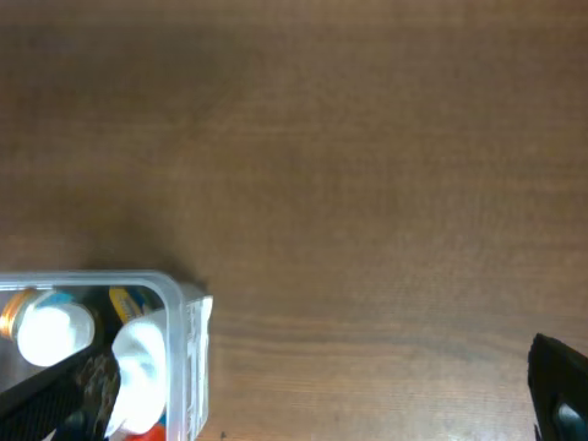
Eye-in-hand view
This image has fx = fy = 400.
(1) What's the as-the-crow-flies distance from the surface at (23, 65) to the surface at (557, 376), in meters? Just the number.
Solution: 0.431
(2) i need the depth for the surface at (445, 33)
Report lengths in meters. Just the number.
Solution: 0.332
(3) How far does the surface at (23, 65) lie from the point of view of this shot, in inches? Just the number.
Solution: 13.8
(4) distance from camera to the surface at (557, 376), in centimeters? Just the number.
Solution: 7.7
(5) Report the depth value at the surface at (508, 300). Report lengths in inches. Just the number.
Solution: 12.0
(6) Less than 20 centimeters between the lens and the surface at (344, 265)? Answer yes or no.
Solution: no
